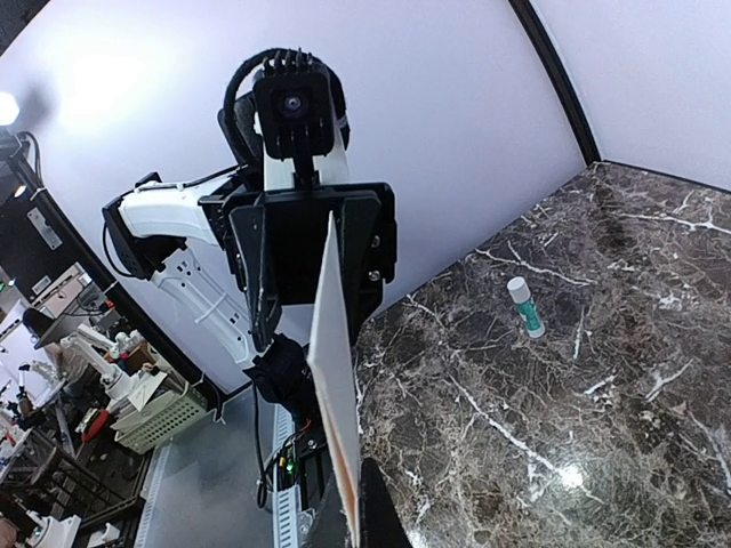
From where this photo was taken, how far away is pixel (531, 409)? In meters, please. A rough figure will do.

0.39 m

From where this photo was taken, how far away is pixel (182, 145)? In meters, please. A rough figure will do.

0.64 m

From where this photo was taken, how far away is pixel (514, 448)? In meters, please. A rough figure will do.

0.37 m

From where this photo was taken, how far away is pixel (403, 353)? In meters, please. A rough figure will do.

0.62 m

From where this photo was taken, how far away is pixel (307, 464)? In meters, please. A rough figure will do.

0.53 m

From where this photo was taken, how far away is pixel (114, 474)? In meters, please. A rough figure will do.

2.44 m

